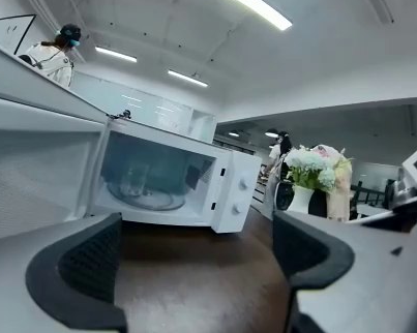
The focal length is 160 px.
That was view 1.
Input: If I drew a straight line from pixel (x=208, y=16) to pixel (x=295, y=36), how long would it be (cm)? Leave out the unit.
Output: 194
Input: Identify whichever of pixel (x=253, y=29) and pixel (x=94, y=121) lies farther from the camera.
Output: pixel (x=253, y=29)
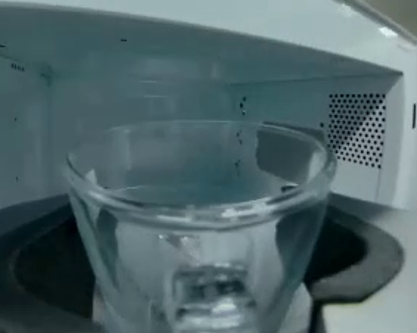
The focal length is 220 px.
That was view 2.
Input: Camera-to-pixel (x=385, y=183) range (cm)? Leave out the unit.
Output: 17
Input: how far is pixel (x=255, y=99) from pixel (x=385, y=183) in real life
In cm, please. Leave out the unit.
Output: 20
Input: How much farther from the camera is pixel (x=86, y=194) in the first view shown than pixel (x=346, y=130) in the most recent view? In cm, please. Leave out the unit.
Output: 7
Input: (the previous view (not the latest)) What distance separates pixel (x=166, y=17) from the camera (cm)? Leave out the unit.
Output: 262
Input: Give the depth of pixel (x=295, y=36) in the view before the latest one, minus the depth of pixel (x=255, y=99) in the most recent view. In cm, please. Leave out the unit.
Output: 199
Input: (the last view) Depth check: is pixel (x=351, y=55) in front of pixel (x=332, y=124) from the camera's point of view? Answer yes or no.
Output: Yes
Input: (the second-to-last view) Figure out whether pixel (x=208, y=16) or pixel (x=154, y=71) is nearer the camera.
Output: pixel (x=208, y=16)
